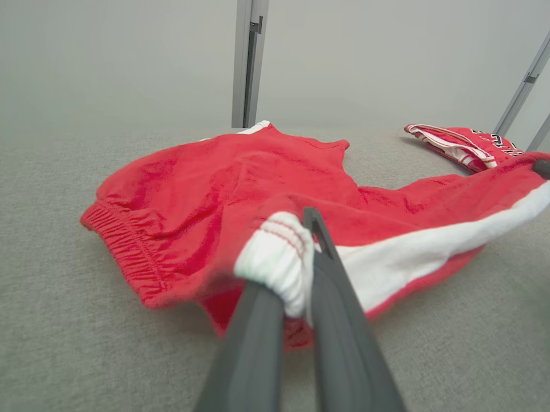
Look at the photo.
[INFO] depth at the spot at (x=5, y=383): 14.3 cm
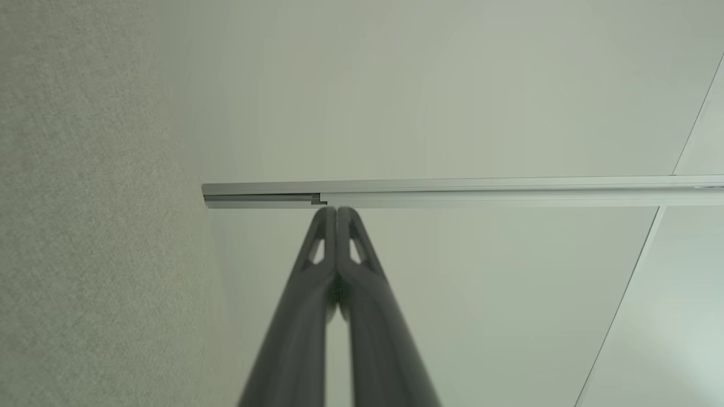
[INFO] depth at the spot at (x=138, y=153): 26.9 cm
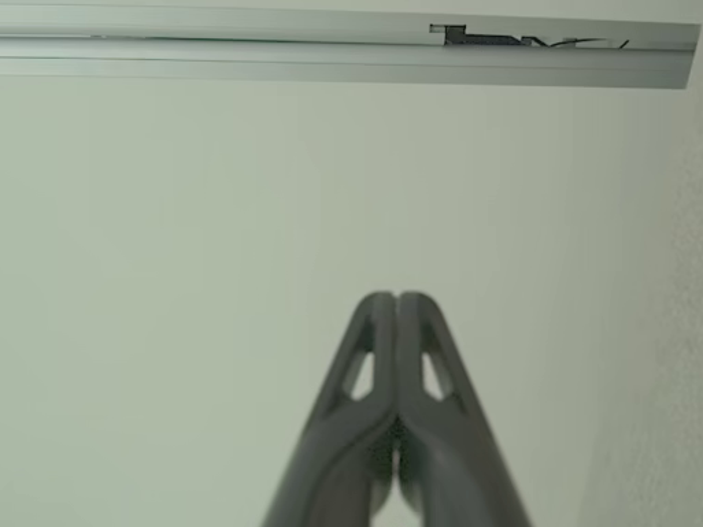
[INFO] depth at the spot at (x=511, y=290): 81.4 cm
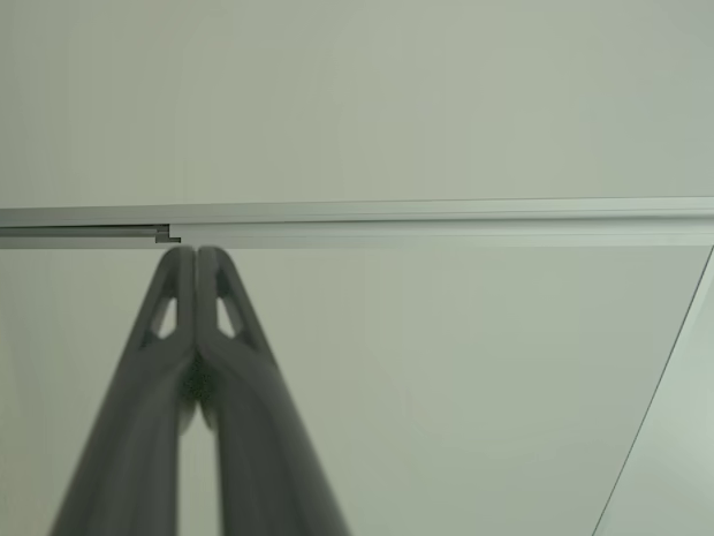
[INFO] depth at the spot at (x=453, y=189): 78.0 cm
